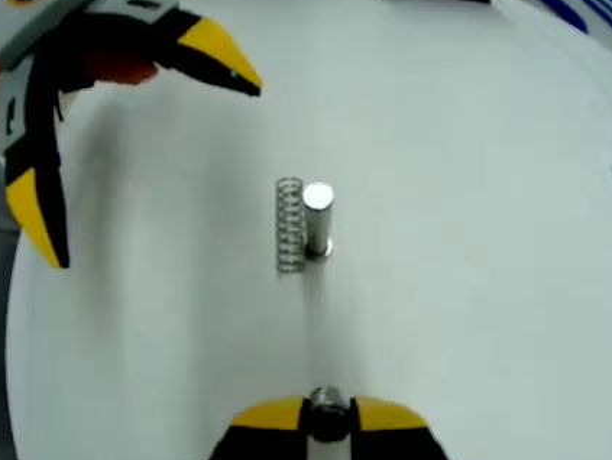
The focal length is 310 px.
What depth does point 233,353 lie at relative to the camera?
14.4cm

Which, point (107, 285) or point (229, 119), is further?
point (229, 119)

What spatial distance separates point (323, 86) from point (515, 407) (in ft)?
0.86

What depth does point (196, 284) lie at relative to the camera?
160 millimetres

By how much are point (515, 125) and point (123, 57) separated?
302mm

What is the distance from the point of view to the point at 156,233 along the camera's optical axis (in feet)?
0.57

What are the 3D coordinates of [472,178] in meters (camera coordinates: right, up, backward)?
(0.113, 0.037, -0.186)

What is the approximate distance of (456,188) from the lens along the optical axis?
183 mm

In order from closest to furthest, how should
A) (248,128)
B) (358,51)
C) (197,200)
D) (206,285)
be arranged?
(206,285) → (197,200) → (248,128) → (358,51)

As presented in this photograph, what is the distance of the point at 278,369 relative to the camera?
14.1 cm

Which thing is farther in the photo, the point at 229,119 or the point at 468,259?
the point at 229,119

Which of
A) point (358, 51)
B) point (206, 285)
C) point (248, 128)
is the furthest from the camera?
point (358, 51)

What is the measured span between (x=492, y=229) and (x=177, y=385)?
21.0cm

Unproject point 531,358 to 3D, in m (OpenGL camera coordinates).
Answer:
(0.136, -0.076, -0.135)

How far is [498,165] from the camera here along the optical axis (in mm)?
192

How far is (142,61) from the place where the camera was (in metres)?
0.14

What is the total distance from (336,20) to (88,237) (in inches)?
12.10

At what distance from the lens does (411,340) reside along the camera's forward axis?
14.5 centimetres

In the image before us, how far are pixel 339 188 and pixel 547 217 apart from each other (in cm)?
15.8

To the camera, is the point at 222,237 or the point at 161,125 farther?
the point at 161,125

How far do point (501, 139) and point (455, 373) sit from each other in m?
0.18

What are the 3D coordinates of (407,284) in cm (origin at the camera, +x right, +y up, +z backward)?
(5.5, -2.9, -15.8)

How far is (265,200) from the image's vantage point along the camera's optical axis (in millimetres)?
180
